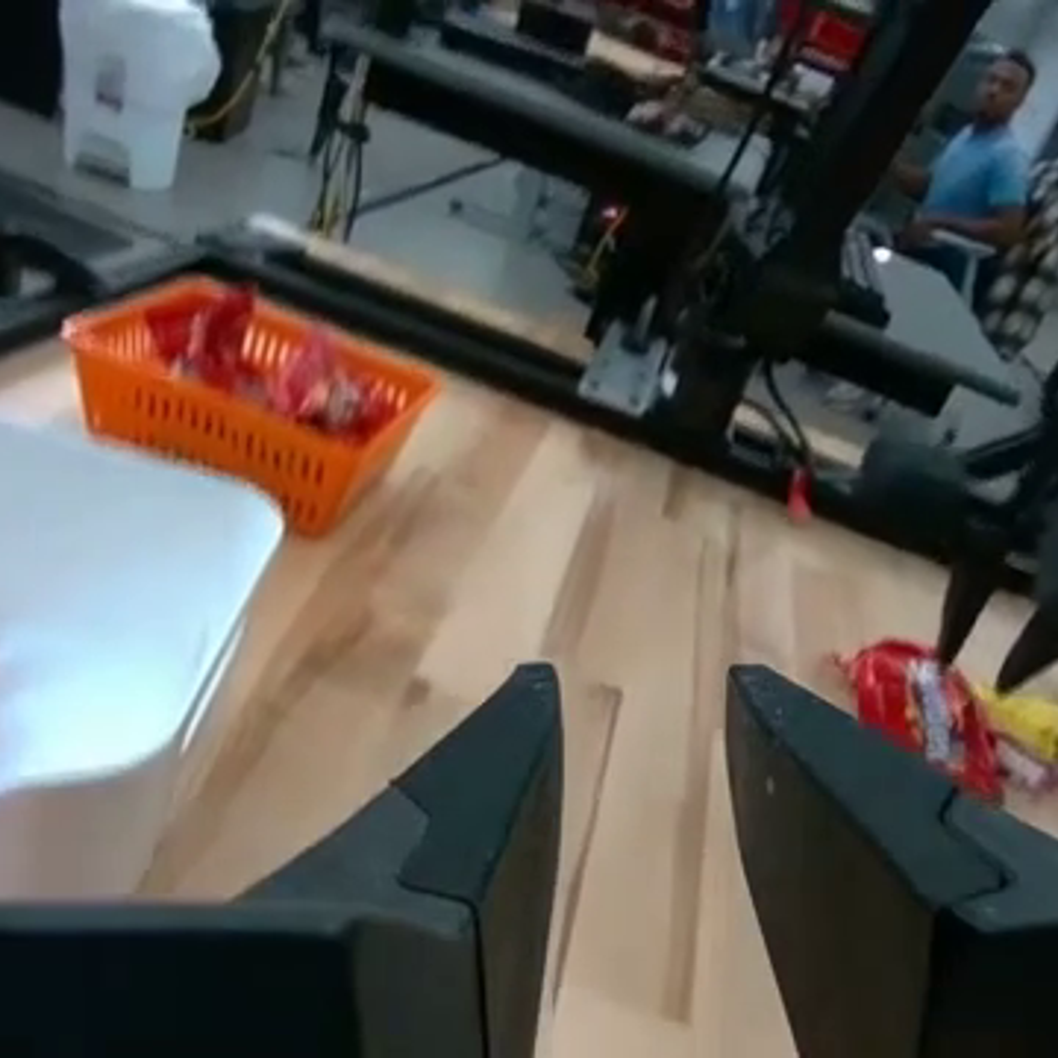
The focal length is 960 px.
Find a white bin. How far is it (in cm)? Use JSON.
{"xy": [124, 142], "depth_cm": 335.7}
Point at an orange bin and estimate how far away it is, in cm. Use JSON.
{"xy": [151, 409], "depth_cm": 43.7}
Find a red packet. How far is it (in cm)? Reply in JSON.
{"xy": [915, 700], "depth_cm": 48.1}
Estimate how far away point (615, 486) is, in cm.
61.6
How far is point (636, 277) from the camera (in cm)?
97.3
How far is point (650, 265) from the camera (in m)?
0.974
